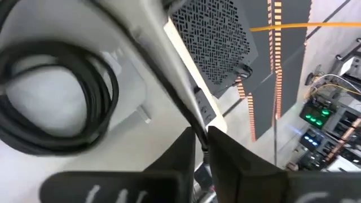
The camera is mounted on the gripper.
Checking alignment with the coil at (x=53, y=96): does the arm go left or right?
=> left
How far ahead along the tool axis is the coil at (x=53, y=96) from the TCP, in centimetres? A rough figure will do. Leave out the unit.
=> 2
